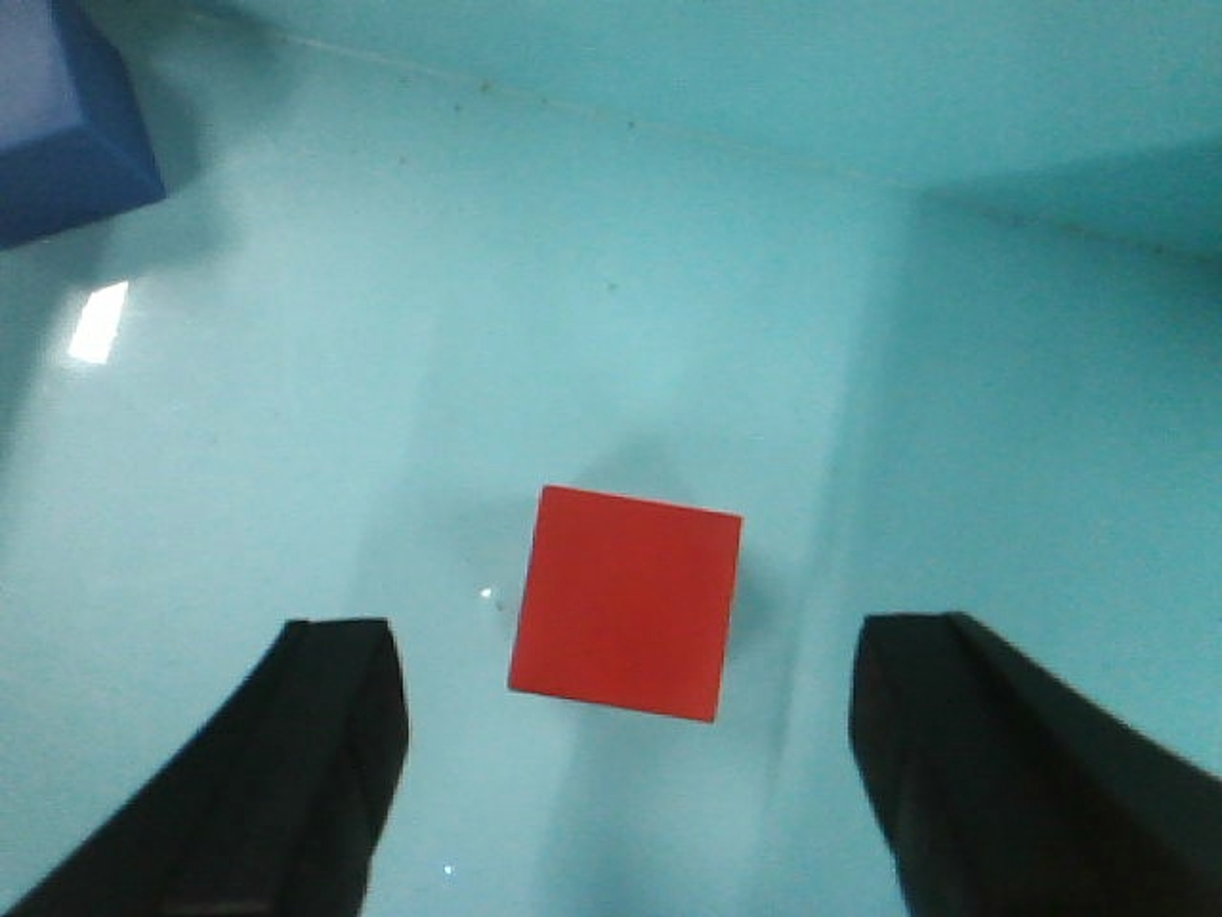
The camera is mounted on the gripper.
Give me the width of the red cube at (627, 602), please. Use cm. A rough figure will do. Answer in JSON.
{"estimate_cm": 3}
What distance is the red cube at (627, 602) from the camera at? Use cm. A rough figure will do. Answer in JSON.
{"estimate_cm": 16}
